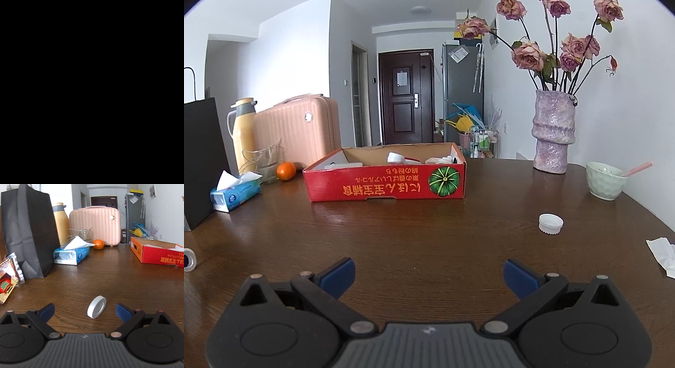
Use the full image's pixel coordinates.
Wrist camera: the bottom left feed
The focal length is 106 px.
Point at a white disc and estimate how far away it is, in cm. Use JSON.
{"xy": [96, 306], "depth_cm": 16.2}
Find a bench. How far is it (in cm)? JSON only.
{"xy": [114, 274], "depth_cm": 30.7}
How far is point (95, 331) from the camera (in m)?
0.153
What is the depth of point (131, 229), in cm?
256.6
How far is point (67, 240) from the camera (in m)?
0.633
